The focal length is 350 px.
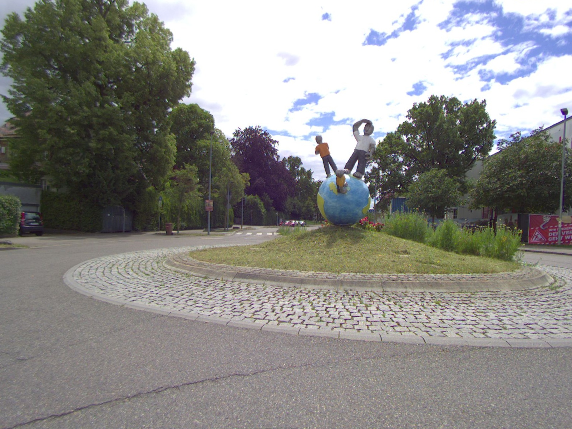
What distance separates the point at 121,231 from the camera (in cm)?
2672

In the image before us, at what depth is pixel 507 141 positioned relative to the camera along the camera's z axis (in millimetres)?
26000

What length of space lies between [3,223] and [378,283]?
20.2 meters

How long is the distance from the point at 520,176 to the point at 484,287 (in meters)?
21.1

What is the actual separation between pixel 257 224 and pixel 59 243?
47.2 m

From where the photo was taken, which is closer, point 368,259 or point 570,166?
point 368,259

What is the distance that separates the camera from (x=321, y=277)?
22.9 ft

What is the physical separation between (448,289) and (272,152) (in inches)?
2927

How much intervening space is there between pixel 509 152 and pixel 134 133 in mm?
27604

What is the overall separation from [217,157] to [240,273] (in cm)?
4009

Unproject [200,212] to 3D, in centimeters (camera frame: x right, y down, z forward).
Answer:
(-1024, -19, 4143)

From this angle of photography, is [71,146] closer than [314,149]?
No

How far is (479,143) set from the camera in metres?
42.6

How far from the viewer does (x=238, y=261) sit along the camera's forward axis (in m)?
8.59

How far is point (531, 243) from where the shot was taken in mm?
22376

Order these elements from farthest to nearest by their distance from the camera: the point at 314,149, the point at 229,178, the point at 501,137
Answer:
the point at 229,178, the point at 501,137, the point at 314,149

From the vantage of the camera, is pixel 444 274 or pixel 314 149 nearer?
pixel 444 274

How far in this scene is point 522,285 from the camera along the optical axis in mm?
7579

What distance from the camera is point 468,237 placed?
1311 cm

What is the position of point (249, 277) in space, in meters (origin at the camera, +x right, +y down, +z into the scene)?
(-0.76, 1.25, 7.25)

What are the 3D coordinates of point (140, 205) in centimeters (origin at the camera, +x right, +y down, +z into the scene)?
(-1232, -75, 2935)

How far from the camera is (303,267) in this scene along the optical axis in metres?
7.75

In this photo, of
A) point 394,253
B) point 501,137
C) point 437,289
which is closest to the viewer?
point 437,289
